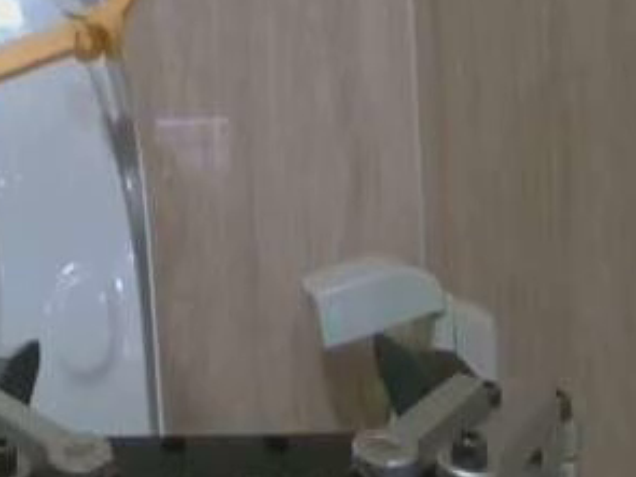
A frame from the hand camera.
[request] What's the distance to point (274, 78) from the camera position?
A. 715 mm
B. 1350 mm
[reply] A. 715 mm
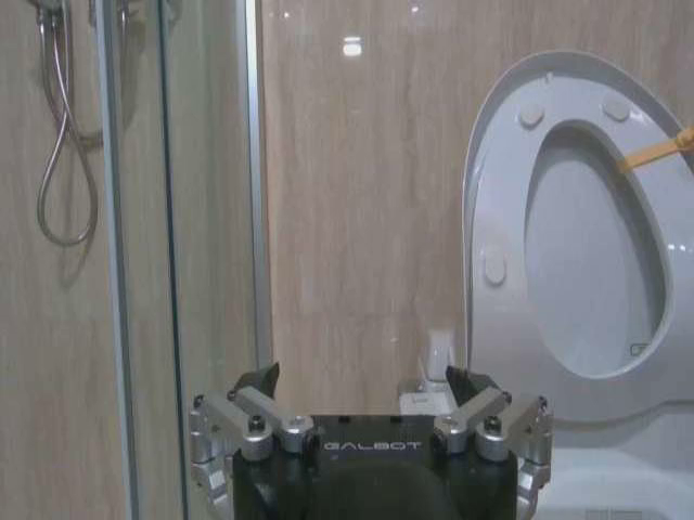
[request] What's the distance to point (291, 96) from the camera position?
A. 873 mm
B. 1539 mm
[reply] A. 873 mm
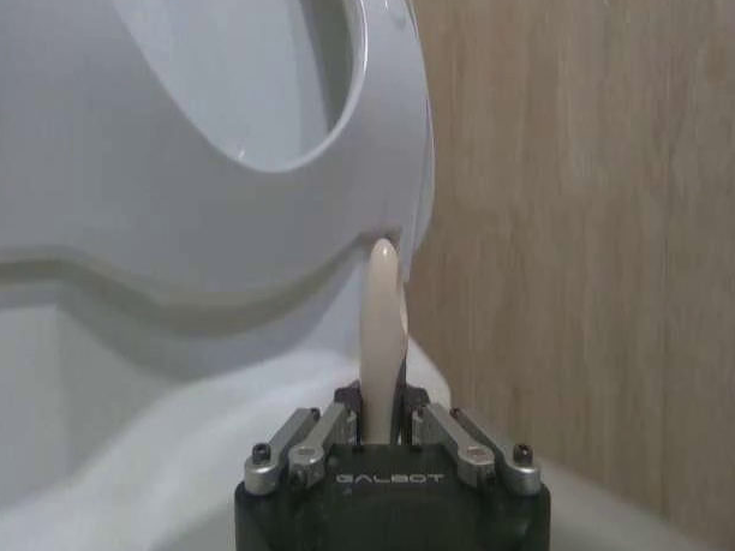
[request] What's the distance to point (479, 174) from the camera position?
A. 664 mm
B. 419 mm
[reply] A. 664 mm
